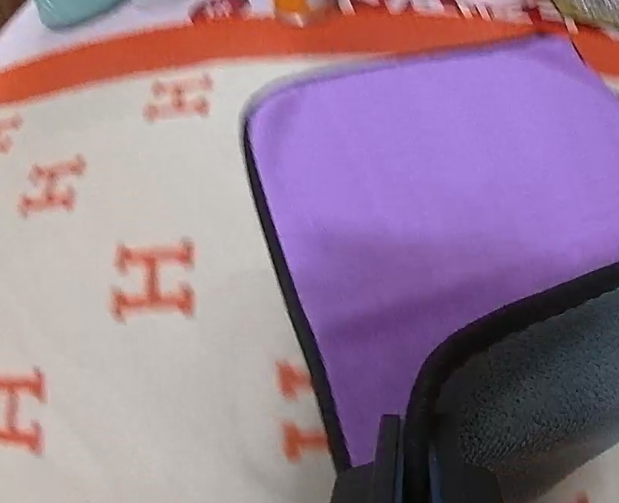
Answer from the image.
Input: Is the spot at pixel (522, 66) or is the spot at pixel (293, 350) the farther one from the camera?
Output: The spot at pixel (522, 66) lies farther out.
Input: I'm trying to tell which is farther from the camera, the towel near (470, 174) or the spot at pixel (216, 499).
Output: It's the towel near (470, 174).
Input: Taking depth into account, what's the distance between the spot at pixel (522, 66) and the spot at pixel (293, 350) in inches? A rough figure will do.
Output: Looks like 11in.
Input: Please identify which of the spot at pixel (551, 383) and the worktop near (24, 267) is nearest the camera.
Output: The spot at pixel (551, 383) is closer to the camera.
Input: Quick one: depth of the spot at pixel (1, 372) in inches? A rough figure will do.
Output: I'd estimate 9in.
